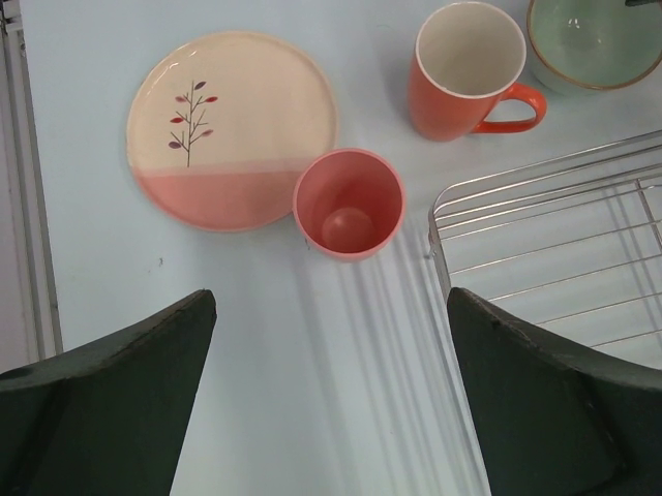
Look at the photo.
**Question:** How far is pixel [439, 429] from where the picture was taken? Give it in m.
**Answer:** 0.35 metres

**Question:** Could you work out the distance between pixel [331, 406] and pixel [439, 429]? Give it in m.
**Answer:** 0.10 metres

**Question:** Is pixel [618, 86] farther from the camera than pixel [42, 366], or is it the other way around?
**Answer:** pixel [618, 86]

